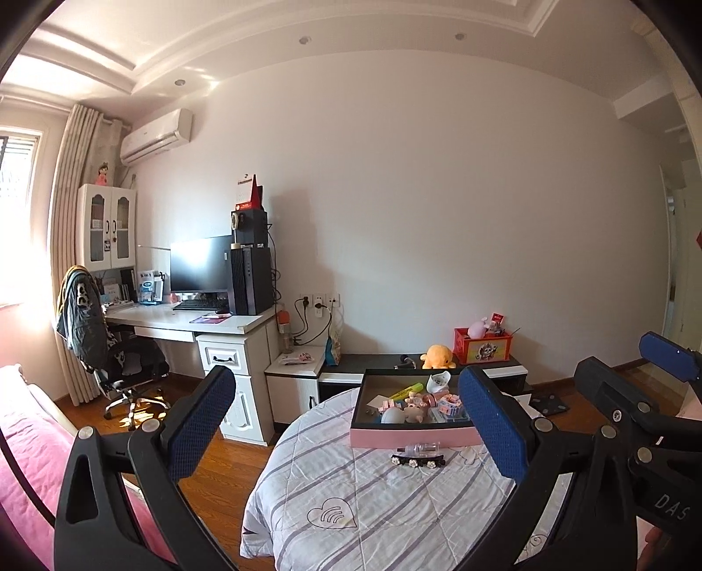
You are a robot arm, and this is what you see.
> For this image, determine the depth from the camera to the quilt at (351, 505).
approximately 0.30 m
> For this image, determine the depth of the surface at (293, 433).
approximately 0.48 m
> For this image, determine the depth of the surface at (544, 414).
approximately 1.28 m
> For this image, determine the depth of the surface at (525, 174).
approximately 1.43 m
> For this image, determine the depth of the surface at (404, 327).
approximately 1.65 m
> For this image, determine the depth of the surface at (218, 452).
approximately 1.20 m
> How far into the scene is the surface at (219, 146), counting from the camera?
approximately 1.67 m
